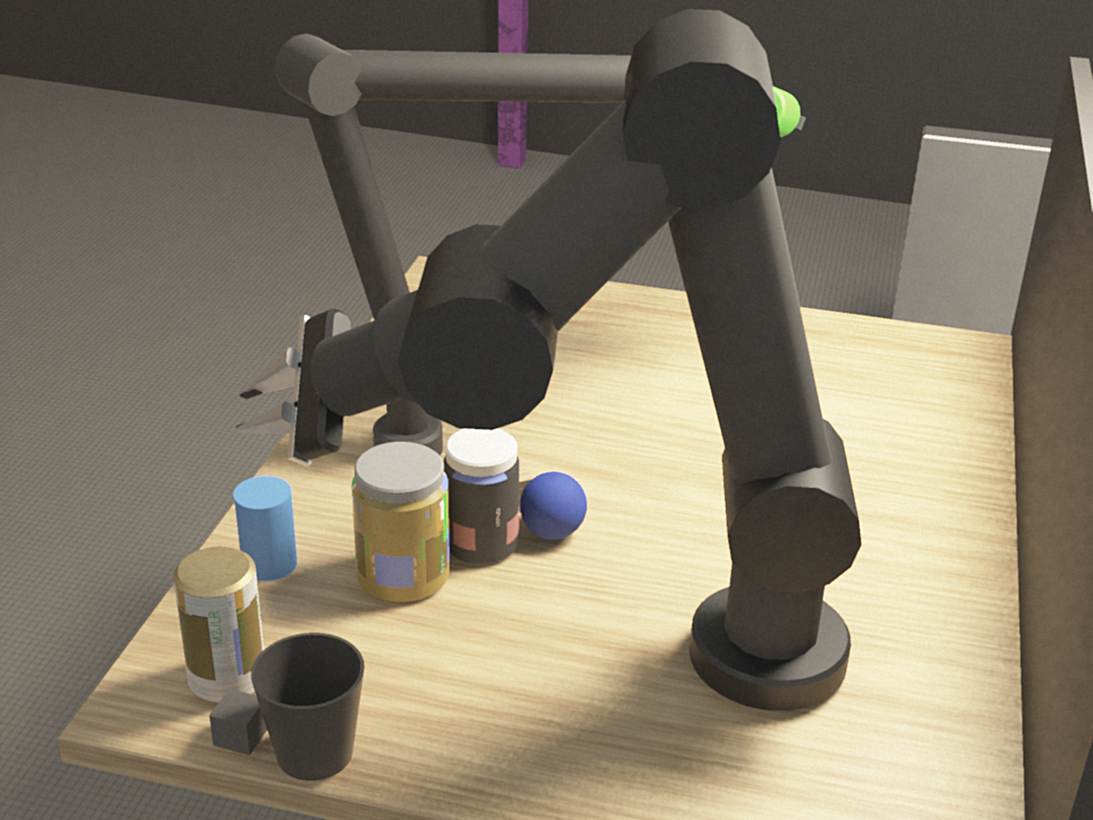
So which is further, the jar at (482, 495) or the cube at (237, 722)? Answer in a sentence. Of the jar at (482, 495) and the cube at (237, 722), the camera is farther from the jar.
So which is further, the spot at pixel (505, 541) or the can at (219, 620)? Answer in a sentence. Of the spot at pixel (505, 541) and the can at (219, 620), the camera is farther from the spot at pixel (505, 541).
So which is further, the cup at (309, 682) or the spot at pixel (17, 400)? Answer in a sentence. Of the cup at (309, 682) and the spot at pixel (17, 400), the camera is farther from the spot at pixel (17, 400).
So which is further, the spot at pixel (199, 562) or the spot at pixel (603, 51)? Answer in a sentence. Of the spot at pixel (199, 562) and the spot at pixel (603, 51), the camera is farther from the spot at pixel (603, 51).
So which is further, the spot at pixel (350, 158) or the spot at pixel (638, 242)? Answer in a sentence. Of the spot at pixel (350, 158) and the spot at pixel (638, 242), the camera is farther from the spot at pixel (350, 158).
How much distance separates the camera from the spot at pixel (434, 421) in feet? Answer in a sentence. The camera depth at the spot at pixel (434, 421) is 5.2 feet.
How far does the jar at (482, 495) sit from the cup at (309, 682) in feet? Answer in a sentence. The actual distance between the cup at (309, 682) and the jar at (482, 495) is close to 0.8 feet.
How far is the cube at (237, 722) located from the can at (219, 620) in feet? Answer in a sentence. From the cube at (237, 722) to the can at (219, 620) it is 0.3 feet.
